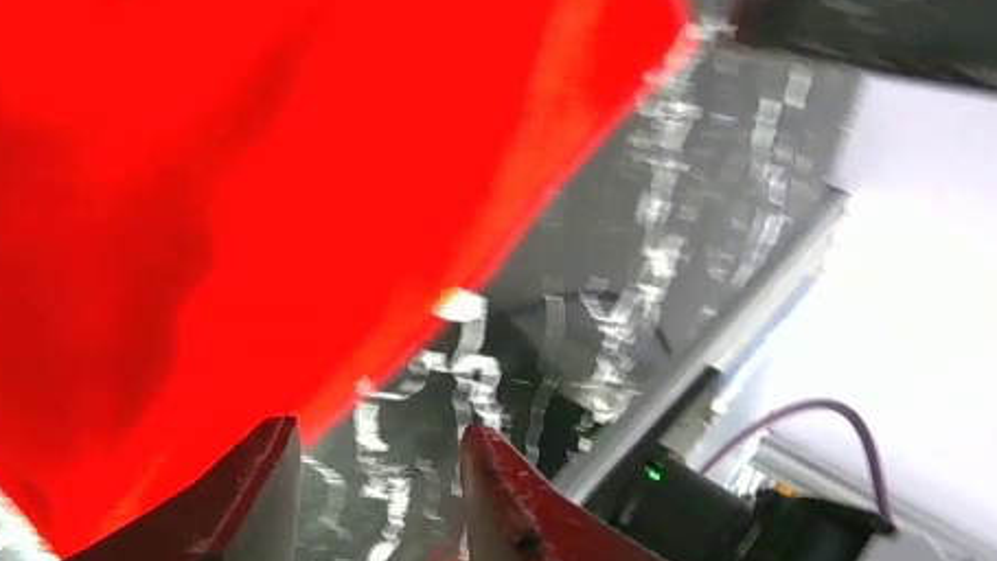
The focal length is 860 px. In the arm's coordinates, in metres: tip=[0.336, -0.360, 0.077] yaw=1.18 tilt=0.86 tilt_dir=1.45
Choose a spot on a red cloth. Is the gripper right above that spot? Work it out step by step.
Red cloth: pixel (117, 115)
Spot straight below the gripper: (185, 312)
Gap right in the picture ≈ -0.004 m
Gap up in the picture ≈ 0.044 m
Picture right, in the arm's axes = (cos(yaw), sin(yaw)) = (cos(1.18), sin(1.18)) = (0.381, 0.925)
Picture up, in the arm's axes = (-sin(yaw), cos(yaw)) = (-0.925, 0.381)
Move = gap right · picture right + gap up · picture up = -0.004 · (0.381, 0.925) + 0.044 · (-0.925, 0.381) = (-0.042, 0.013) m
New position = tip + move = (0.336, -0.360) + (-0.042, 0.013) = (0.294, -0.347) m
Length of the move = √((-0.042)² + 0.013²) = 0.044 m
Lined up (within 0.02 m)? 0.044 ≥ 0.02, so no
